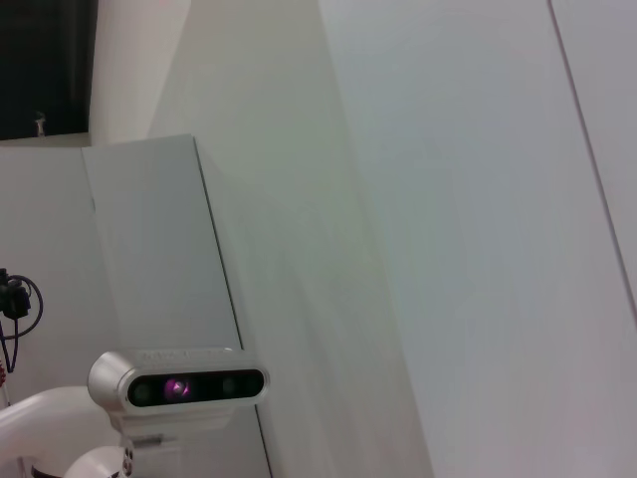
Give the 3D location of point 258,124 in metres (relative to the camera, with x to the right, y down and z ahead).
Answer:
(-0.159, -0.277, 1.436)

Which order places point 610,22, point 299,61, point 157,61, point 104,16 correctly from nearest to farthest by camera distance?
point 610,22, point 299,61, point 157,61, point 104,16

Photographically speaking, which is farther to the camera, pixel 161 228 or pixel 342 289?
pixel 161 228

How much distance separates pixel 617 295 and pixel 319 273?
0.839 m

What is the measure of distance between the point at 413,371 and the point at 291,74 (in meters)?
0.721

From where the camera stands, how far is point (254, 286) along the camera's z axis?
5.359 ft

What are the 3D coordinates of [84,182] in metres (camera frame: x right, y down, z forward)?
(-0.679, -0.165, 1.711)

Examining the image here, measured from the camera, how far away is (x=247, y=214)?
1.586 m

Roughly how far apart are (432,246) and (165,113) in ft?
5.272

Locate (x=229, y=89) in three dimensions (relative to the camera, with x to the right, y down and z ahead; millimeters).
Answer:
(-246, -391, 1554)

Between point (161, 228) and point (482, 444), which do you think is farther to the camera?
point (161, 228)

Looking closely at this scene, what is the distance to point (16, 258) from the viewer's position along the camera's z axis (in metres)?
1.625

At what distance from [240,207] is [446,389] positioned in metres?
1.010

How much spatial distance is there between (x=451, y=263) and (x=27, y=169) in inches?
54.86

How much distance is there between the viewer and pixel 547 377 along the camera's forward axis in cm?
57.1

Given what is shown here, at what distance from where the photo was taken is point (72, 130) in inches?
139.05

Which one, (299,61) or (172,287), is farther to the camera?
(172,287)

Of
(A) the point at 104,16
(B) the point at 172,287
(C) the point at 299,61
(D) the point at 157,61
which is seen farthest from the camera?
(A) the point at 104,16

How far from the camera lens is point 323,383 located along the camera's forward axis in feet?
4.466

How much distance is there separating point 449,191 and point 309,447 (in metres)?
1.034

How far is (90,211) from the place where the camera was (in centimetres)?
170.5

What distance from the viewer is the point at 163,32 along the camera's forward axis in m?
1.963

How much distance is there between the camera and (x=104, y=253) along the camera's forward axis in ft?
5.591
